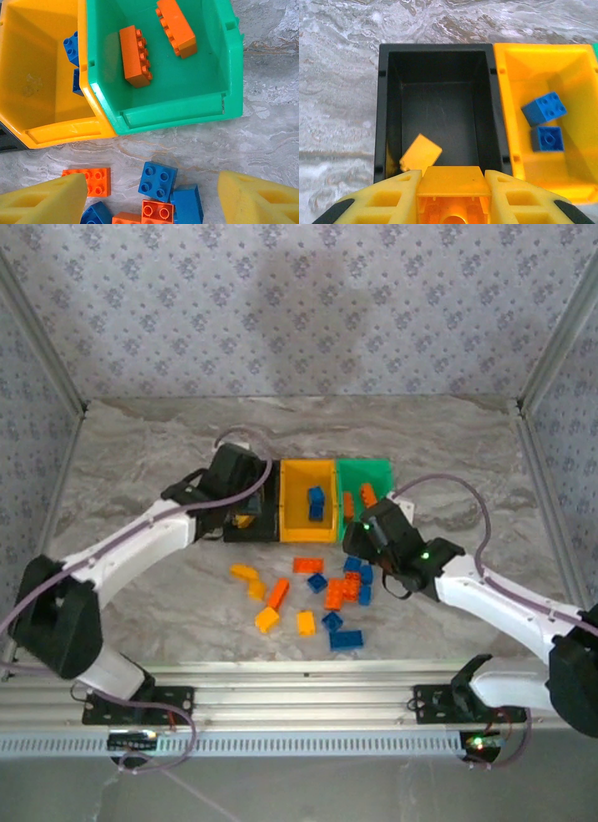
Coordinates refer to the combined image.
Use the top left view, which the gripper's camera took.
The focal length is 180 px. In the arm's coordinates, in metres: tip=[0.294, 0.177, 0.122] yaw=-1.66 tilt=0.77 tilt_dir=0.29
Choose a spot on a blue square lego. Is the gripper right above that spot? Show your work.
Blue square lego: pixel (158, 179)
Going straight down, the gripper lands at: (187, 170)
Gap right in the picture: about -0.026 m
Gap up in the picture: about -0.008 m
Picture right, in the arm's axes = (cos(yaw), sin(yaw)) = (cos(-1.66), sin(-1.66)) = (-0.089, -0.996)
Picture up, in the arm's axes = (-sin(yaw), cos(yaw)) = (0.996, -0.089)
Move = gap right * picture right + gap up * picture up = -0.026 * (-0.089, -0.996) + (-0.008) * (0.996, -0.089) = (-0.006, 0.027) m
New position = tip + move = (0.294, 0.177) + (-0.006, 0.027) = (0.288, 0.204) m
Length of the move = sqrt((-0.006)^2 + 0.027^2) = 0.028 m
Lined up (within 0.02 m)? 0.028 >= 0.02, so no
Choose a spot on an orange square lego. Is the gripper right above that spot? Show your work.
Orange square lego: pixel (96, 179)
Going straight down, the gripper lands at: (187, 170)
Gap right in the picture: about -0.101 m
Gap up in the picture: about -0.009 m
Picture right, in the arm's axes = (cos(yaw), sin(yaw)) = (cos(-1.66), sin(-1.66)) = (-0.089, -0.996)
Picture up, in the arm's axes = (-sin(yaw), cos(yaw)) = (0.996, -0.089)
Move = gap right * picture right + gap up * picture up = -0.101 * (-0.089, -0.996) + (-0.009) * (0.996, -0.089) = (0.000, 0.101) m
New position = tip + move = (0.294, 0.177) + (0.000, 0.101) = (0.294, 0.278) m
Length of the move = sqrt(0.000^2 + 0.101^2) = 0.101 m
Lined up (within 0.02 m)? 0.101 >= 0.02, so no
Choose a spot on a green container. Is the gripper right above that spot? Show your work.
Green container: pixel (177, 112)
Going straight down, the gripper lands at: (187, 170)
Gap right in the picture: about 0.001 m
Gap up in the picture: about 0.052 m
Picture right, in the arm's axes = (cos(yaw), sin(yaw)) = (cos(-1.66), sin(-1.66)) = (-0.089, -0.996)
Picture up, in the arm's axes = (-sin(yaw), cos(yaw)) = (0.996, -0.089)
Move = gap right * picture right + gap up * picture up = 0.001 * (-0.089, -0.996) + 0.052 * (0.996, -0.089) = (0.052, -0.006) m
New position = tip + move = (0.294, 0.177) + (0.052, -0.006) = (0.346, 0.171) m
Length of the move = sqrt(0.052^2 + (-0.006)^2) = 0.052 m
Lined up (within 0.02 m)? 0.052 >= 0.02, so no
